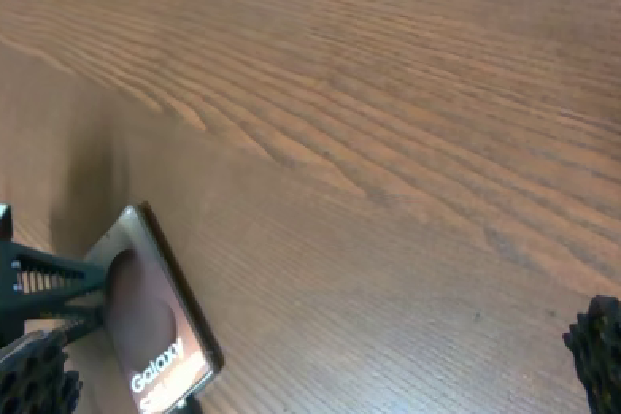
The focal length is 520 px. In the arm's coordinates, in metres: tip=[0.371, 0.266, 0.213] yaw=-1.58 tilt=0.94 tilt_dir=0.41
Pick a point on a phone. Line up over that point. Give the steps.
Phone: at (156, 325)
Going straight down, the gripper lands at: (501, 381)
Error right in the picture: about -0.240 m
Error up in the picture: about 0.038 m
Picture right, in the arm's axes = (cos(yaw), sin(yaw)) = (cos(-1.58), sin(-1.58)) = (-0.009, -1.000)
Picture up, in the arm's axes = (-sin(yaw), cos(yaw)) = (1.000, -0.009)
Move = error right * picture right + error up * picture up = -0.240 * (-0.009, -1.000) + 0.038 * (1.000, -0.009) = (0.040, 0.240) m
Goal = tip + move = (0.371, 0.266) + (0.040, 0.240) = (0.411, 0.506) m
Distance to move = sqrt(0.040^2 + 0.240^2) = 0.243 m
Lined up to begin with (within 0.02 m)? 0.243 >= 0.02, so no
